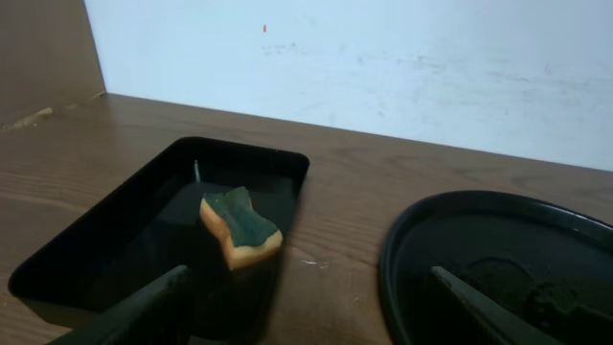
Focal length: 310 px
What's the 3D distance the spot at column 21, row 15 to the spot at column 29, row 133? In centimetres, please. 18.5 centimetres.
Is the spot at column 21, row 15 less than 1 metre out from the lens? Yes.
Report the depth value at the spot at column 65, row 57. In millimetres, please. 569 millimetres.
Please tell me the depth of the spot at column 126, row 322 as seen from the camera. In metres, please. 0.062 metres.
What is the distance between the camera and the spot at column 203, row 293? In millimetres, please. 275 millimetres.
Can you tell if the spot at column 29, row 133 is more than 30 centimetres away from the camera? Yes.
